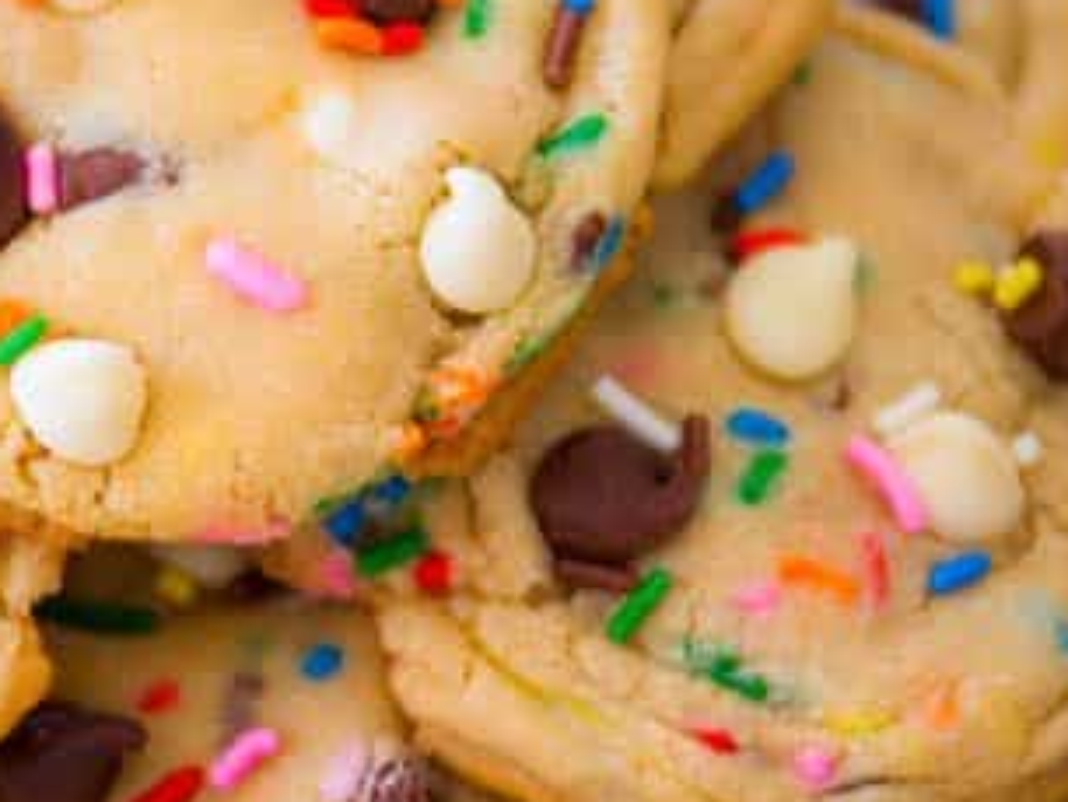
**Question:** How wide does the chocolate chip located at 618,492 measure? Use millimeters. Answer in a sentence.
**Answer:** The width of the chocolate chip located at 618,492 is 13 millimetres.

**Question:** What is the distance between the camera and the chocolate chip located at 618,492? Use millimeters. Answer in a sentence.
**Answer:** The scene depth at the chocolate chip located at 618,492 is 376 millimetres.

